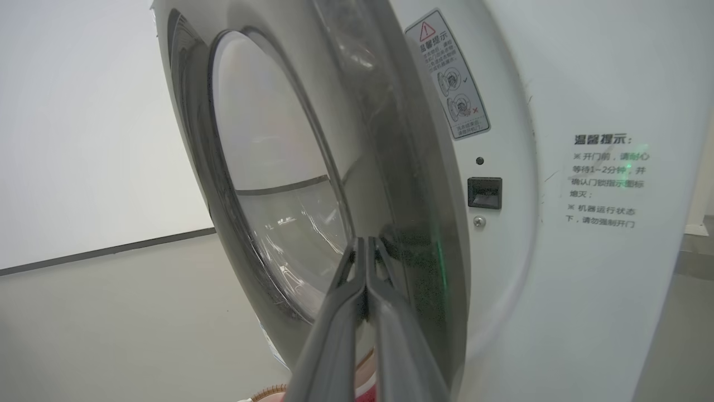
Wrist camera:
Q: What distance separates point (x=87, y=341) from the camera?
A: 83.8 cm
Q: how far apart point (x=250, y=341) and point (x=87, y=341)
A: 58.6 cm
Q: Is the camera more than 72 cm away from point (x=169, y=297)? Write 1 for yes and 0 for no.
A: 1
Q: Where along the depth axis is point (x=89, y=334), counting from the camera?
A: 87.2 cm
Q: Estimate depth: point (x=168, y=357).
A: 73.0 cm
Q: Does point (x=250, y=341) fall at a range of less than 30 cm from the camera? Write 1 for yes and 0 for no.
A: 0
